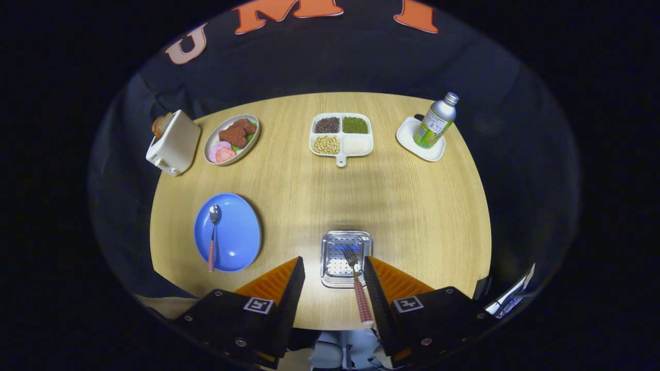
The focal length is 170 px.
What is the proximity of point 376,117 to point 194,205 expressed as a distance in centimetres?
61.6

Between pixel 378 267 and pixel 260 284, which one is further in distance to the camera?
pixel 378 267

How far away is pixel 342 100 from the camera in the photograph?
0.487 metres

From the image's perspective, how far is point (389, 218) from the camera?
0.333m

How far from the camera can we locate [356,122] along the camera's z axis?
41.9cm

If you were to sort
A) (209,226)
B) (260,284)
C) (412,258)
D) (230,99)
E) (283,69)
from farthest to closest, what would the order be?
1. (230,99)
2. (283,69)
3. (209,226)
4. (412,258)
5. (260,284)

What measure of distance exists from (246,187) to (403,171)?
0.382m

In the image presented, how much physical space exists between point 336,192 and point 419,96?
0.638 metres

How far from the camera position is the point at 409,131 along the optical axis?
0.407 metres

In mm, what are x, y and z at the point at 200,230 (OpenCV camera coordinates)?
(-341, 112, 321)

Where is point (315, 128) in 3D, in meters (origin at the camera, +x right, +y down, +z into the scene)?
(-0.050, -0.200, 0.425)

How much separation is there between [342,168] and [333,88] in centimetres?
45.0

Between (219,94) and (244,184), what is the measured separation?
24.13 inches

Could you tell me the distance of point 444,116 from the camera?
262mm

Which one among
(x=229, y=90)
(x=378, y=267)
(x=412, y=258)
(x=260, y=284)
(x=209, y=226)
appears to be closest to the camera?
(x=260, y=284)

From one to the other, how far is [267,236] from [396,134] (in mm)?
433

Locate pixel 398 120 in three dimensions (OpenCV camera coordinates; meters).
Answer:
(0.194, -0.246, 0.436)

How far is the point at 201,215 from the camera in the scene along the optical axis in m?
0.329

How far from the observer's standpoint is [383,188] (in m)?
0.359

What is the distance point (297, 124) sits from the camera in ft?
1.491

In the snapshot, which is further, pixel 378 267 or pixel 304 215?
pixel 304 215

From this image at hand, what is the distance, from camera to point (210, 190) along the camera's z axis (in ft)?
1.258

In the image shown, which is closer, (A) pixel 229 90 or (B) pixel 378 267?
(B) pixel 378 267
